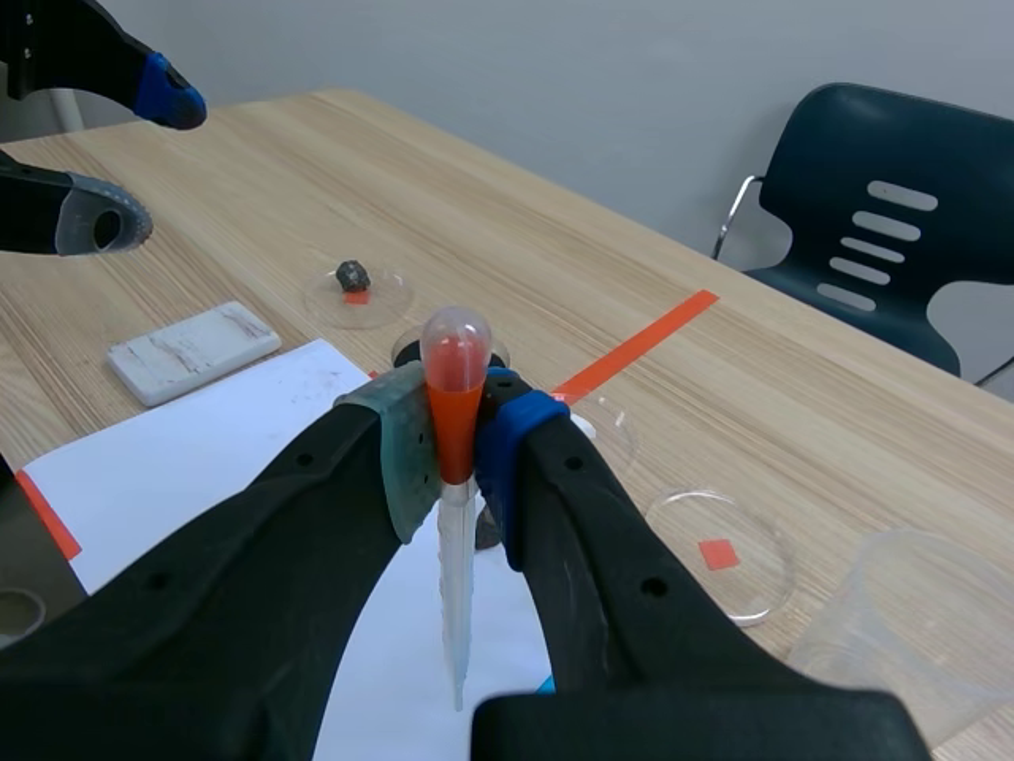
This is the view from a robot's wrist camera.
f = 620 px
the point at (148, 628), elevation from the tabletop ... 25.7 cm
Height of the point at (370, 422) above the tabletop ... 24.5 cm
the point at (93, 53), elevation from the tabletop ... 22.3 cm
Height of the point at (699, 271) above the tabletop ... 0.0 cm
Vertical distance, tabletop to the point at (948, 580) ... 8.5 cm
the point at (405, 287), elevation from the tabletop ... 0.0 cm
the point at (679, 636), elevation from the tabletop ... 26.0 cm
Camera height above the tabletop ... 31.6 cm
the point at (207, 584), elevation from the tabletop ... 25.5 cm
